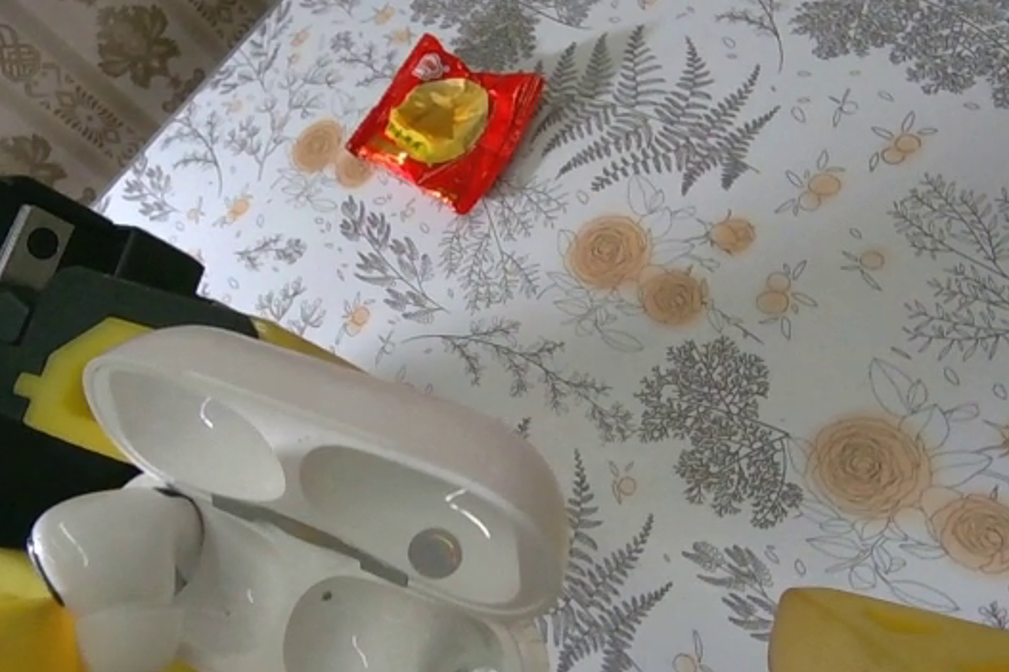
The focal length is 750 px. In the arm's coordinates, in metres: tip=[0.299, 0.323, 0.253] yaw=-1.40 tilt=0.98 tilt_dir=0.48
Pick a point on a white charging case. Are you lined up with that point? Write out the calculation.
White charging case: pixel (376, 596)
Going straight down, the gripper lands at: (426, 630)
Offset right in the image ≈ -0.001 m
Offset up in the image ≈ 0.002 m
Image right, in the arm's axes = (cos(yaw), sin(yaw)) = (cos(-1.40), sin(-1.40)) = (0.170, -0.985)
Image up, in the arm's axes = (-sin(yaw), cos(yaw)) = (0.985, 0.170)
Move = offset right × image right + offset up × image up = -0.001 × (0.170, -0.985) + 0.002 × (0.985, 0.170) = (0.002, 0.001) m
Target = tip + move = (0.299, 0.323) + (0.002, 0.001) = (0.301, 0.324) m
Distance to move = √(0.002² + 0.001²) = 0.002 m
Lined up (within 0.02 m)? 0.002 < 0.02, so yes
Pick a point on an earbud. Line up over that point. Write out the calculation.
Earbud: pixel (115, 558)
Going straight down, the gripper lands at: (426, 630)
Offset right in the image ≈ -0.027 m
Offset up in the image ≈ 0.007 m
Image right, in the arm's axes = (cos(yaw), sin(yaw)) = (cos(-1.40), sin(-1.40)) = (0.170, -0.985)
Image up, in the arm's axes = (-sin(yaw), cos(yaw)) = (0.985, 0.170)
Move = offset right × image right + offset up × image up = -0.027 × (0.170, -0.985) + 0.007 × (0.985, 0.170) = (0.002, 0.028) m
Target = tip + move = (0.299, 0.323) + (0.002, 0.028) = (0.301, 0.351) m
Distance to move = √(0.002² + 0.028²) = 0.028 m
Lined up before moving (within 0.02 m)? 0.028 ≥ 0.02, so no
